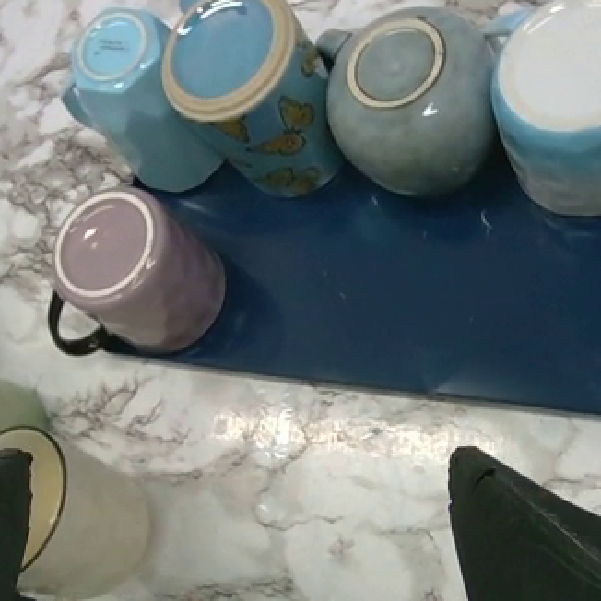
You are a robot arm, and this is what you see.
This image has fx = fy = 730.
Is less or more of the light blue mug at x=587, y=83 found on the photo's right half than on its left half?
more
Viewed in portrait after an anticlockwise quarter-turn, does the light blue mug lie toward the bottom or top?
top
